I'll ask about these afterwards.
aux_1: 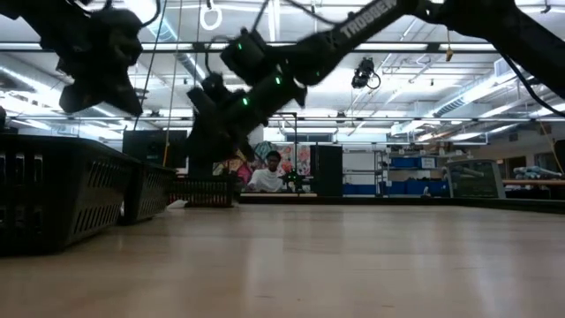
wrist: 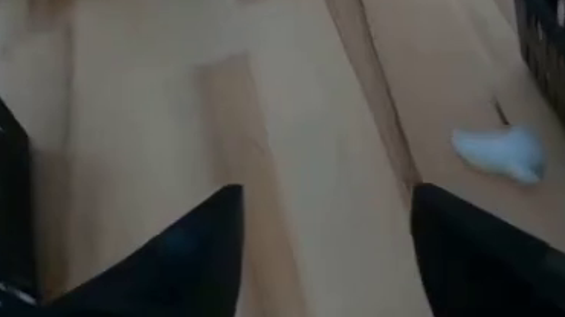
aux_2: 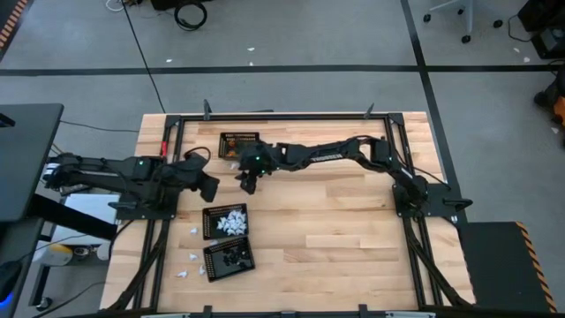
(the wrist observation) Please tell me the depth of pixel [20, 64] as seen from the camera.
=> That's 27.0 cm.
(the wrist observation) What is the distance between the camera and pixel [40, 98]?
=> Looks like 25.5 cm.
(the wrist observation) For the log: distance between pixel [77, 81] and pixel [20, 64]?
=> 4.3 cm or so.
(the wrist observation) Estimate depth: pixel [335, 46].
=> Approximately 22.7 cm.
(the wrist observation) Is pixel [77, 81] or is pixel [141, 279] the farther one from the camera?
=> Pixel [77, 81] is farther.
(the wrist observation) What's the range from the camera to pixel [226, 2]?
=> It's about 25.6 cm away.
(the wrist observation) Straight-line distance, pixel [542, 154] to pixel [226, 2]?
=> About 16.6 cm apart.
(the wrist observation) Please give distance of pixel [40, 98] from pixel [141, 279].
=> Best guess: 22.3 cm.
